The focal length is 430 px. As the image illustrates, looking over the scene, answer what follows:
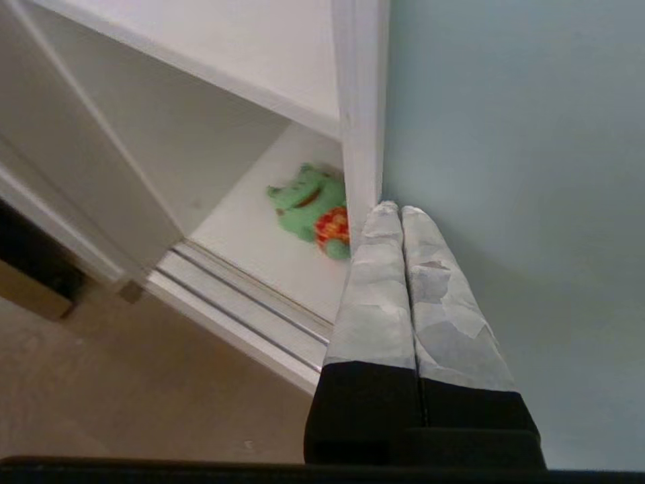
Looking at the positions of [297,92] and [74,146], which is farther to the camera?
[74,146]

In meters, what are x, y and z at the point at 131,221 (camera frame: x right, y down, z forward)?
(-0.299, -0.031, 0.701)

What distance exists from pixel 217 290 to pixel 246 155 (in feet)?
0.85

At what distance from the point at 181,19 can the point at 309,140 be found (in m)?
0.55

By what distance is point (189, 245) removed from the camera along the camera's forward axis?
804 millimetres

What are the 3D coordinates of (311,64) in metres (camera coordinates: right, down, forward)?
(-0.007, -0.120, 0.292)

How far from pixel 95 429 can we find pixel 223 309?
0.29 meters

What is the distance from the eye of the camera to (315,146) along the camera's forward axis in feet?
2.83

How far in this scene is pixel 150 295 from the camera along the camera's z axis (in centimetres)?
84.9

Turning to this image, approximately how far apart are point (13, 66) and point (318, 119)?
402mm

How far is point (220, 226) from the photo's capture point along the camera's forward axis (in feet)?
2.66

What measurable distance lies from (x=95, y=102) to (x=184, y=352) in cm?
44.3

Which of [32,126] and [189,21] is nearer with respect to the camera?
[189,21]

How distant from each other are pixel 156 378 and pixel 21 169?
15.93 inches

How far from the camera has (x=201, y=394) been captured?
749 millimetres

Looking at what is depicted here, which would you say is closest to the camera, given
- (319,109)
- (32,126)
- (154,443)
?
(319,109)

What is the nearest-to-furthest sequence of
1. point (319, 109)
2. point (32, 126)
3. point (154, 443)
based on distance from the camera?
point (319, 109) < point (32, 126) < point (154, 443)

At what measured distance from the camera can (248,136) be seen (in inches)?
31.82

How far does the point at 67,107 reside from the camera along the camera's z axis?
54.4 centimetres

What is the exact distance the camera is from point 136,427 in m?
0.73

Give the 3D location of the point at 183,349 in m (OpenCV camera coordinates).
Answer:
(-0.248, 0.195, 0.791)

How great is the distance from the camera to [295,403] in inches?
28.66

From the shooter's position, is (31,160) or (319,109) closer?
(319,109)
